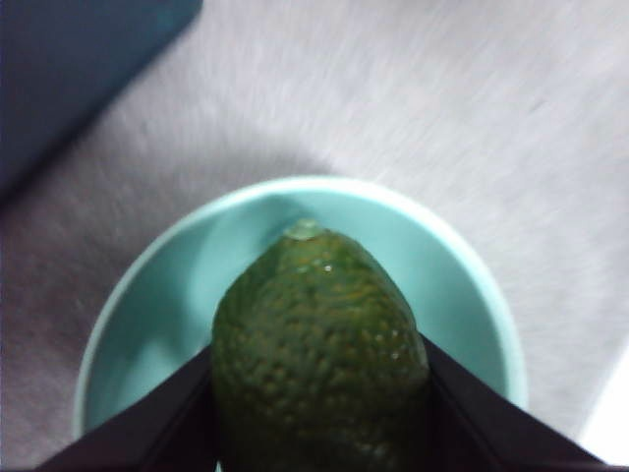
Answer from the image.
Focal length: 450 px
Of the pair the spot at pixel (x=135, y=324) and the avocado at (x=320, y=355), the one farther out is the spot at pixel (x=135, y=324).
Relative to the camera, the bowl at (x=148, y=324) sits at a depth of 0.129 m.
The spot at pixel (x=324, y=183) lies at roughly 0.129 m from the camera.
